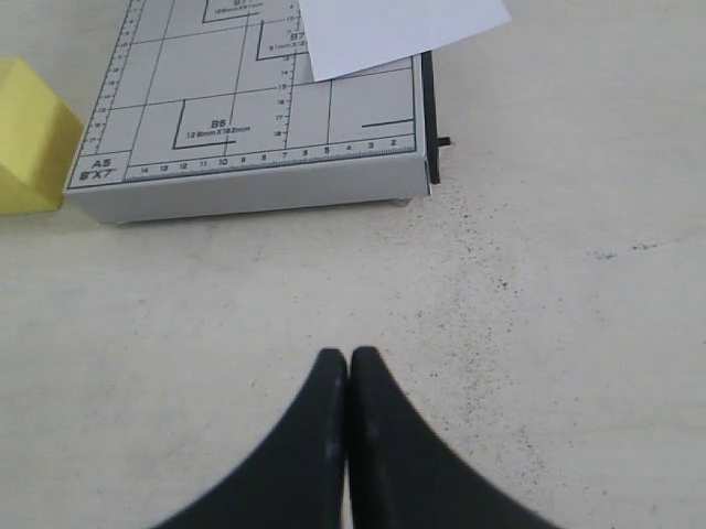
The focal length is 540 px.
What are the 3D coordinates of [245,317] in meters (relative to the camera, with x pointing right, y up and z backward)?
(-0.050, -0.036, -0.256)

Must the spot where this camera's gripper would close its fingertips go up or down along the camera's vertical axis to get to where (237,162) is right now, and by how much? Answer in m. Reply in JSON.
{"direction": "up", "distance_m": 0.069}

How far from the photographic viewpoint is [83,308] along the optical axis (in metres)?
0.28

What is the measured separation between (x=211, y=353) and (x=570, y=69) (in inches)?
9.09

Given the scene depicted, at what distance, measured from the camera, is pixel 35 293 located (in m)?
0.29

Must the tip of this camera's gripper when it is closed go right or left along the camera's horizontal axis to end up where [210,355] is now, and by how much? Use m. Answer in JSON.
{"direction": "left", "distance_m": 0.064}

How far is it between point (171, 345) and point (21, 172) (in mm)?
129

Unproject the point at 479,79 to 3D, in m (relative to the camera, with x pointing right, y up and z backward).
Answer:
(0.070, 0.088, -0.297)

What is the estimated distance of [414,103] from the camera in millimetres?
249

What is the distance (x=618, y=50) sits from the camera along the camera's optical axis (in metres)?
0.29

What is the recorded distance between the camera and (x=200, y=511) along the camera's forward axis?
0.06 m

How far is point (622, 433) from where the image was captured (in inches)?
7.81

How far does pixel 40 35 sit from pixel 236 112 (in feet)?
0.80

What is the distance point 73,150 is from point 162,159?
98mm

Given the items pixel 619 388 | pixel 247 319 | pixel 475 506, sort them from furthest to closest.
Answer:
pixel 247 319 → pixel 619 388 → pixel 475 506

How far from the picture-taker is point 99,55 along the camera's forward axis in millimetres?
382

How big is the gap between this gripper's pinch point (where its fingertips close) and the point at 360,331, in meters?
0.12

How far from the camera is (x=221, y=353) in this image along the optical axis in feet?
0.82

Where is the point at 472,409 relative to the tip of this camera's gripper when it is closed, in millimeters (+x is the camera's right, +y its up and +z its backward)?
(48, -34, -94)

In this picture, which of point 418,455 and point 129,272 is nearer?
point 418,455

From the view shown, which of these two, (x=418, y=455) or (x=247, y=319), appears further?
(x=247, y=319)

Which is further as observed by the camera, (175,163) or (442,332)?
(175,163)

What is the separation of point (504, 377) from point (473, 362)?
13 mm

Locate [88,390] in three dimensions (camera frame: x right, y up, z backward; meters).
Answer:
(-0.122, -0.069, -0.255)

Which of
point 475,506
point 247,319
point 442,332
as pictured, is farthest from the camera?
point 247,319

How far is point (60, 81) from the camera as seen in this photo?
0.38 metres

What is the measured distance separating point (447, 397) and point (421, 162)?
9.9cm
